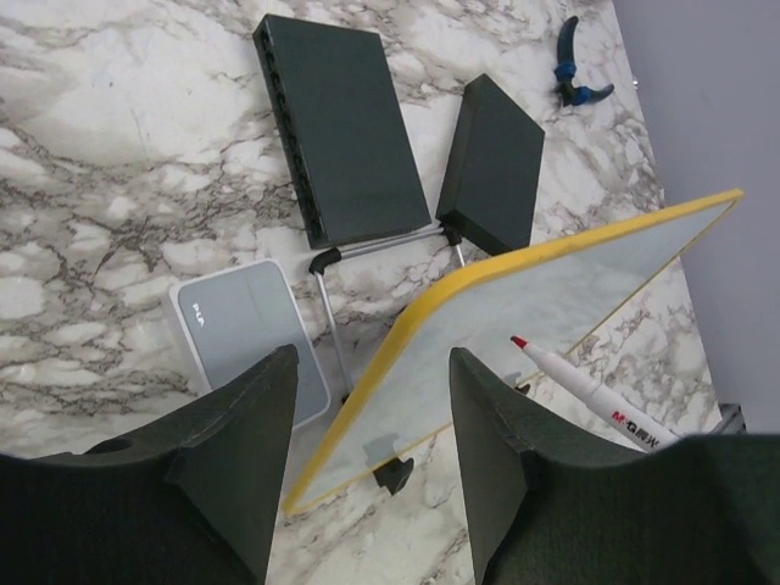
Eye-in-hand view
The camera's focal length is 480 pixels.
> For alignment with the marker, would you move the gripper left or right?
I'm going with right.
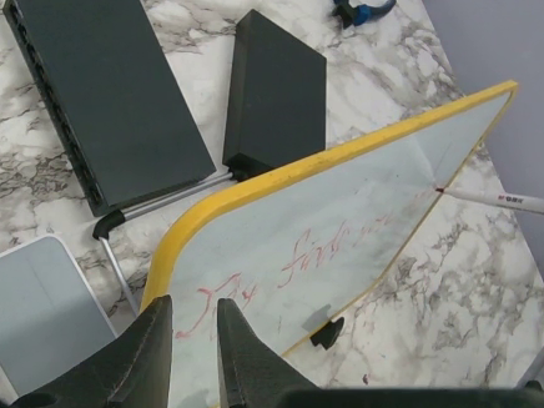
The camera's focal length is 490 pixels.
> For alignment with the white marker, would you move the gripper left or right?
I'm going with right.
